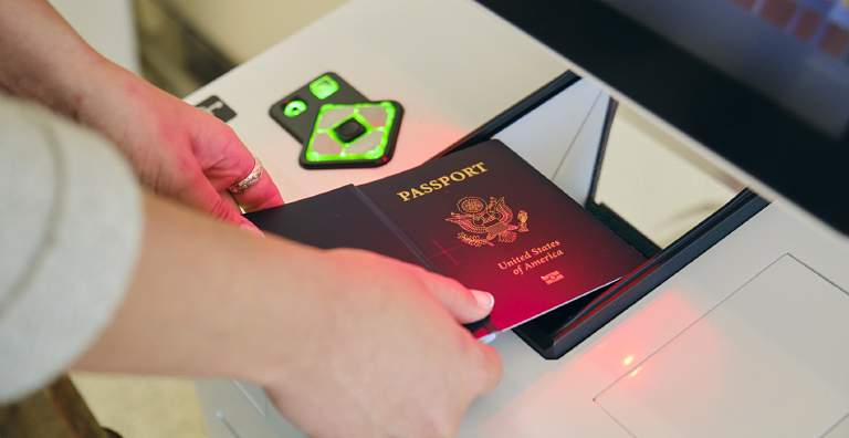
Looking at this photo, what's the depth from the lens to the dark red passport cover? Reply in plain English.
It's about 42.6cm away.
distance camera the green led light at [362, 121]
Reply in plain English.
Looks like 53.7cm.
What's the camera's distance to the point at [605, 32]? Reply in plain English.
The point at [605, 32] sits about 39.6cm away.
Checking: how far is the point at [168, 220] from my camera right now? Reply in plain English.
Maybe 28.2cm.
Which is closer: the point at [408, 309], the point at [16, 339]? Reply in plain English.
The point at [16, 339], I think.
